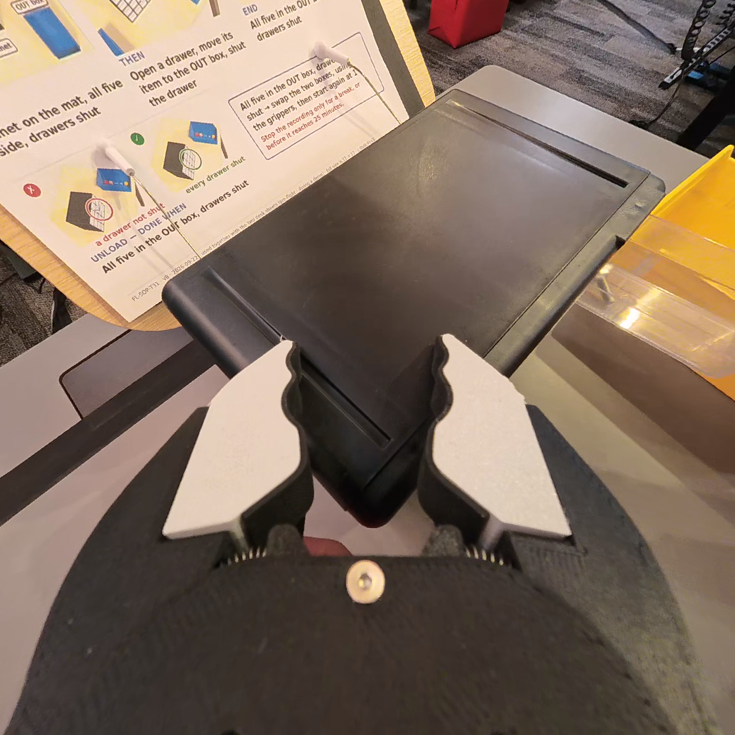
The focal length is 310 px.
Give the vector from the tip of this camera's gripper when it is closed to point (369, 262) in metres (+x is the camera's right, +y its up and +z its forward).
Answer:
(0.001, 0.045, 0.021)

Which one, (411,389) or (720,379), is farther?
(720,379)

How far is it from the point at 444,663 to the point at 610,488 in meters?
0.37

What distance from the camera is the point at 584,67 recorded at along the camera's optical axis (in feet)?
6.29

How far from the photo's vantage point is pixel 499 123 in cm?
21.1

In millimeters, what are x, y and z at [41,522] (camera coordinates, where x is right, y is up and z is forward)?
(-329, -156, 311)

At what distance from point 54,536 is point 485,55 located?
2.95 m

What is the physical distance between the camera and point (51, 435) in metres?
0.35

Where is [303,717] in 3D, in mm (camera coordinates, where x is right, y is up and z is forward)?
(-8, -42, 37)

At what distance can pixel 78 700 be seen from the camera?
39mm

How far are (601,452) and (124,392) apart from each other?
54.4 centimetres

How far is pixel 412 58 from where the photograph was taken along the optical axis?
0.27m

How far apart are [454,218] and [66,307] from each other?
1.64 metres

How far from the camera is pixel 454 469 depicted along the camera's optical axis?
0.234 ft

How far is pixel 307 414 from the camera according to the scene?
13.2 centimetres

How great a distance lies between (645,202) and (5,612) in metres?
0.59

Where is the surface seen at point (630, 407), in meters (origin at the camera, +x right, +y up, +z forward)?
(0.298, -0.045, 0.349)

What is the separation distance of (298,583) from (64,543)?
1.338 feet

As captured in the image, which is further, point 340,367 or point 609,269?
point 609,269

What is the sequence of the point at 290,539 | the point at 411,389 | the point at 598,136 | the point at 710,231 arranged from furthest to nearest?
1. the point at 598,136
2. the point at 710,231
3. the point at 411,389
4. the point at 290,539

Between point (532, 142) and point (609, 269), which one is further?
point (609, 269)

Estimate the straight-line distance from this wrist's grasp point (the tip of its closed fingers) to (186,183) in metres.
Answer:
0.17

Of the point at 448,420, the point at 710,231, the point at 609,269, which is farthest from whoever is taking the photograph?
the point at 710,231

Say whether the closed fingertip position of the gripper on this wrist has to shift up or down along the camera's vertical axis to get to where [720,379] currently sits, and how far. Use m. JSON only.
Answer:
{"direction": "down", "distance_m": 0.024}

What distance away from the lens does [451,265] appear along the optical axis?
0.531ft

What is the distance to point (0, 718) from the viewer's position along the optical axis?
254mm

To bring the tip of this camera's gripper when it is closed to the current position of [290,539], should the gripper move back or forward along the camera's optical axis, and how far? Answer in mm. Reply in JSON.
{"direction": "back", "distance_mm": 85}
